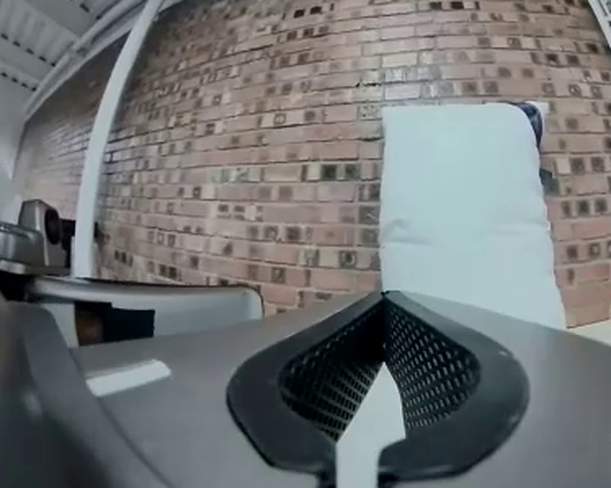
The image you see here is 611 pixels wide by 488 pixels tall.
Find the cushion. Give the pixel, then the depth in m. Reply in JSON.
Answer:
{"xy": [463, 208], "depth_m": 0.344}

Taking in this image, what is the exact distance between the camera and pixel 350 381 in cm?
9.5

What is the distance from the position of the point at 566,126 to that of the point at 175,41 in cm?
179.5

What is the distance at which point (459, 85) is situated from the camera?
49.5 centimetres

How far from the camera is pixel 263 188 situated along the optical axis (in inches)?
30.76

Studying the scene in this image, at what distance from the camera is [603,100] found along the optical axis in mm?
286

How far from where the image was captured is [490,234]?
32.3 centimetres

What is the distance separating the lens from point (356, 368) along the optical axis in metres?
0.10

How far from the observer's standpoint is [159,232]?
1.02 meters

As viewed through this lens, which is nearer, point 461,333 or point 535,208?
point 461,333

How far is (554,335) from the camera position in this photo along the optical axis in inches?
2.09

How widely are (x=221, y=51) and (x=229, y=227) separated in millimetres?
763

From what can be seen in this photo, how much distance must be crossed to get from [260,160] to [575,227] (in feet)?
3.12

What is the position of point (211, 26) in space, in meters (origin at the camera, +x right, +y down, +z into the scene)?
(-0.545, -0.989, 0.932)

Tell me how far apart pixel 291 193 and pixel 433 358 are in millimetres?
691

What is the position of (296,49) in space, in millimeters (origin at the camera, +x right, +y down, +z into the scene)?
(-76, -676, 722)

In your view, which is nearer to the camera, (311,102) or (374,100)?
(374,100)

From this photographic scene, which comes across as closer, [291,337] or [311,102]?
[291,337]
